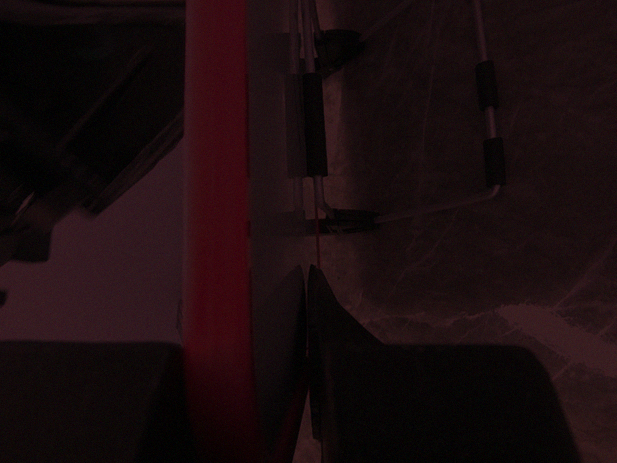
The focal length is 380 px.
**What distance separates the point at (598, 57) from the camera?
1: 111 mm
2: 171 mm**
2

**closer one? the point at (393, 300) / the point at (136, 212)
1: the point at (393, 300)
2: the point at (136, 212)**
1

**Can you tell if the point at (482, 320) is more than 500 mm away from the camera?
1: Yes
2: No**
2

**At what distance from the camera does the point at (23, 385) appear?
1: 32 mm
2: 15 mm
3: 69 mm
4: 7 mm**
1

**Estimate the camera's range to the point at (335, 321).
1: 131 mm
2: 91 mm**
2

